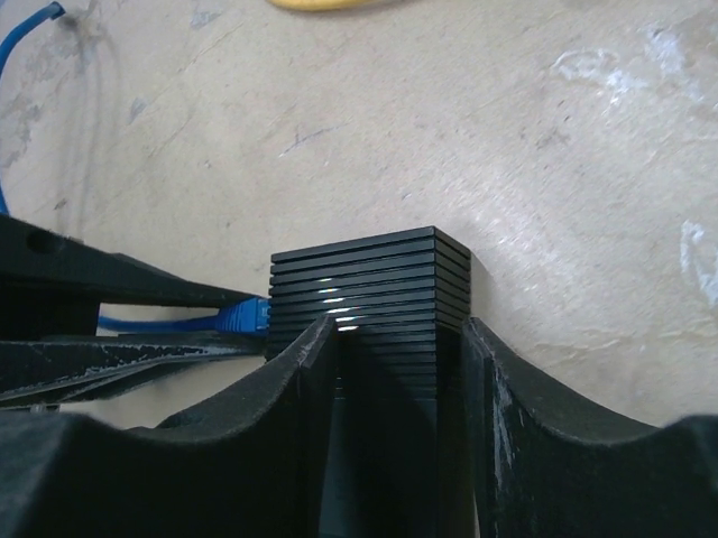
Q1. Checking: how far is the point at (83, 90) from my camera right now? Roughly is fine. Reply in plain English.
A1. In camera coordinates, the point at (83, 90) has a depth of 0.38 metres.

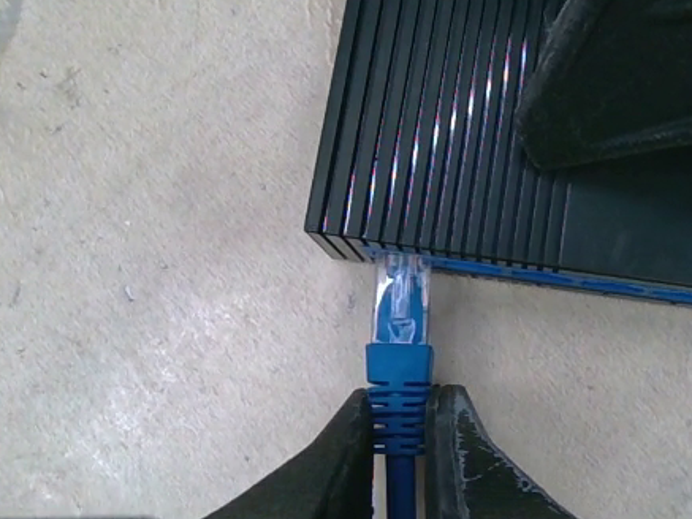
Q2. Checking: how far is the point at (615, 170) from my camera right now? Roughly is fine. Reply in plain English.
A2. In camera coordinates, the point at (615, 170) has a depth of 0.13 metres.

